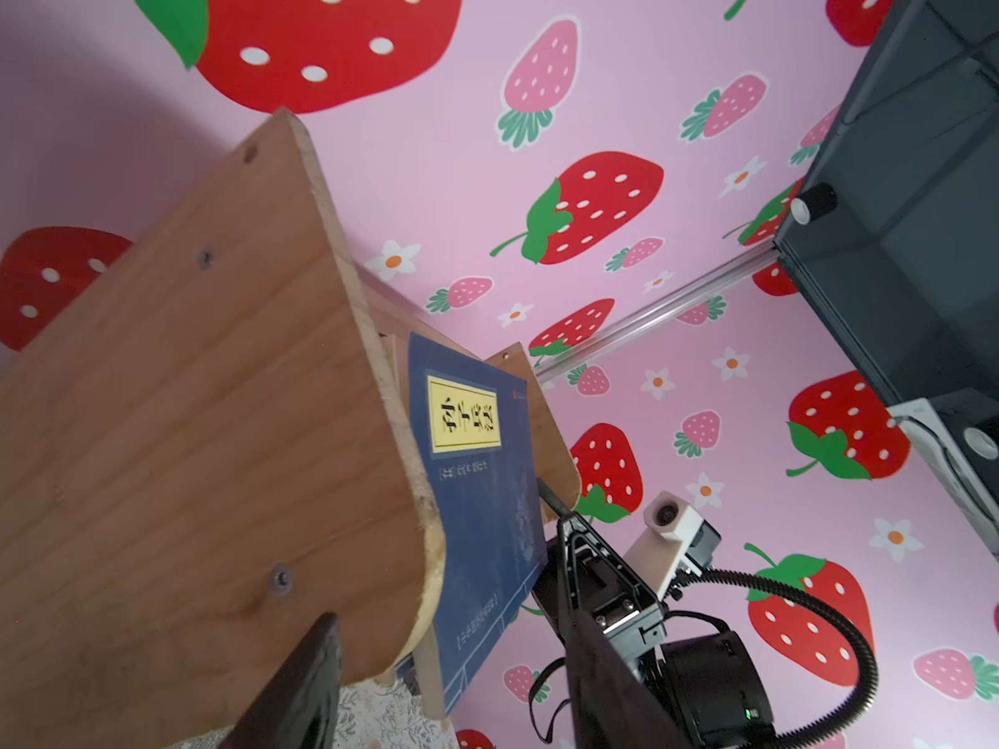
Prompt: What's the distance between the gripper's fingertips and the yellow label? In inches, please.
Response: approx 4.8 inches

